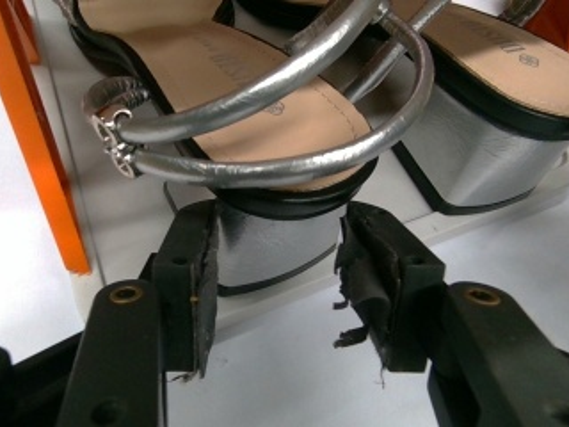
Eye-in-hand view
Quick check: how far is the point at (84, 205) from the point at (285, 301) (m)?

~0.081 m.

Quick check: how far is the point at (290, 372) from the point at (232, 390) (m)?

~0.020 m.

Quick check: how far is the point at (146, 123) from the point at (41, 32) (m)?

~0.167 m.

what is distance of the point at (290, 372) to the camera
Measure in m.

~0.130 m.

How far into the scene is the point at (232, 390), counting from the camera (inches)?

~4.8 in.

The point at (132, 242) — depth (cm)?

~13.2 cm.

